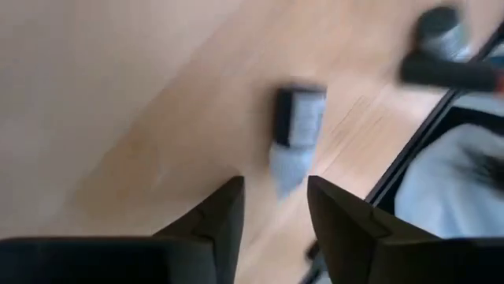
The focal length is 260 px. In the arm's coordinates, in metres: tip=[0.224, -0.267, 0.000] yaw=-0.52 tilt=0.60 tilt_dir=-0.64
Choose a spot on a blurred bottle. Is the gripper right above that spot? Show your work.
Blurred bottle: pixel (294, 135)
Where the gripper would land: (262, 177)
Offset right in the picture ≈ 0.006 m
Offset up in the picture ≈ 0.023 m
Picture right, in the arm's axes = (cos(yaw), sin(yaw)) = (cos(-0.52), sin(-0.52)) = (0.868, -0.497)
Picture up, in the arm's axes = (-sin(yaw), cos(yaw)) = (0.497, 0.868)
Move = offset right · picture right + offset up · picture up = 0.006 · (0.868, -0.497) + 0.023 · (0.497, 0.868) = (0.017, 0.017) m
New position = tip + move = (0.224, -0.267) + (0.017, 0.017) = (0.241, -0.250) m
Length of the move = √(0.017² + 0.017²) = 0.024 m
Lined up (within 0.02 m)? 0.024 ≥ 0.02, so no
